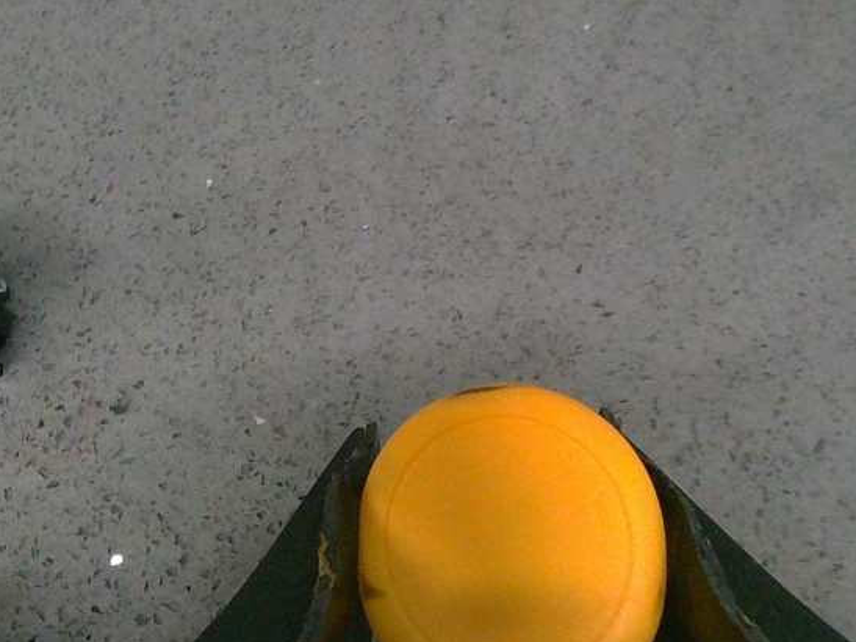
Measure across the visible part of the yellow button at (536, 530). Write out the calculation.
Actual span ~ 3.6 cm
Edge pixels: (360, 530), (664, 530)
Span in pixels = 664 - 360 = 304 px
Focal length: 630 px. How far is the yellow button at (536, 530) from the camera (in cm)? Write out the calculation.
Depth = focal length * actual span / span in pixels = 630 * 3.6 / 304 = 7.5 cm
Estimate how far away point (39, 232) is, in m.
0.20
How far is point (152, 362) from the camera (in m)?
0.18
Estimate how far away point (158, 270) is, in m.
0.20
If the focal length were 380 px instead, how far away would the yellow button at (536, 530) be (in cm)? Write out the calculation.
Depth = focal length * actual span / span in pixels = 380 * 3.6 / 304 = 4.5 cm
